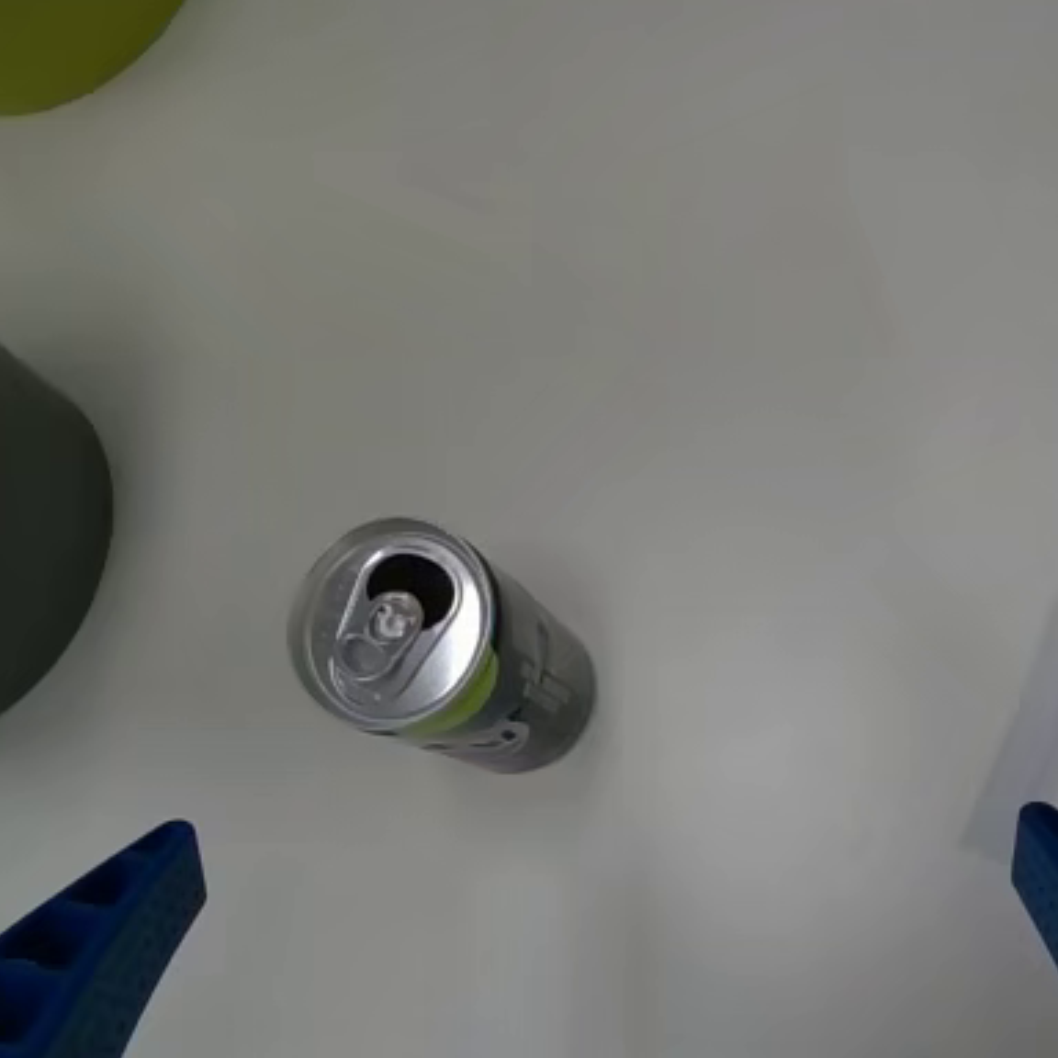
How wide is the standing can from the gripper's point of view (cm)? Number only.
4.9

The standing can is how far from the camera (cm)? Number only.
25.5

